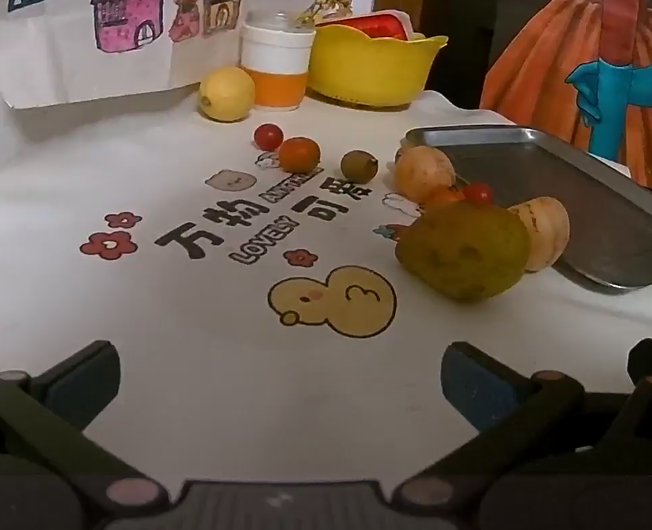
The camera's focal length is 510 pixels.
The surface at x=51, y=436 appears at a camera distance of 7cm.
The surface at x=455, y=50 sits 88cm from the camera.
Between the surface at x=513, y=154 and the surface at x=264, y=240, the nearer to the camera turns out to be the surface at x=264, y=240.
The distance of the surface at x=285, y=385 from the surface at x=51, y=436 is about 13cm.
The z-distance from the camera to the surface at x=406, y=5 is 68cm.
